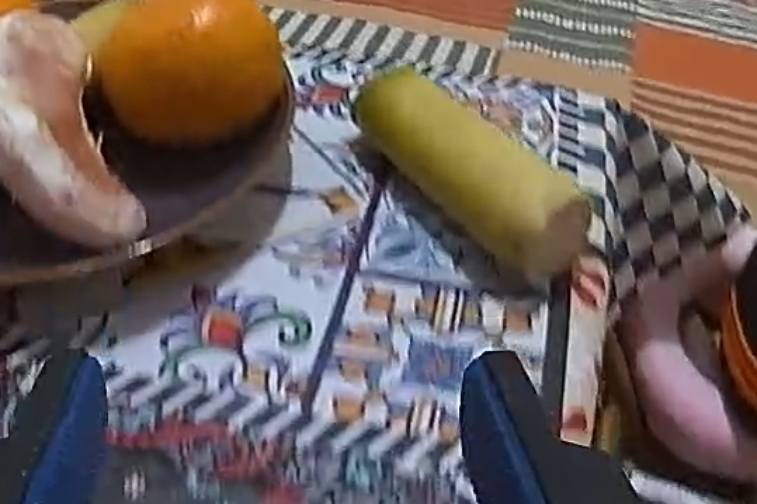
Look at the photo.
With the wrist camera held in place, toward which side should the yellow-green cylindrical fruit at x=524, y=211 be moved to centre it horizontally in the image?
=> Left.
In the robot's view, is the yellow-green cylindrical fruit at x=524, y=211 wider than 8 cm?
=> No.
